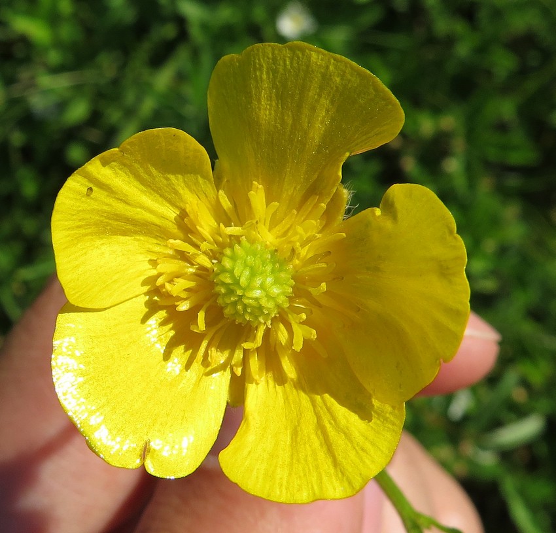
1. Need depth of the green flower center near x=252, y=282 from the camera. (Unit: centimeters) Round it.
6 cm.
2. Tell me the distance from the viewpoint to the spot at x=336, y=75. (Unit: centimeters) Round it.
6 cm.
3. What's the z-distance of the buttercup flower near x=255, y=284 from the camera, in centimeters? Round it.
6 cm.
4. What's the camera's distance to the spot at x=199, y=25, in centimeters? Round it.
9 cm.
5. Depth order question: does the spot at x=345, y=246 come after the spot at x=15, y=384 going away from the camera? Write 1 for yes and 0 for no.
0
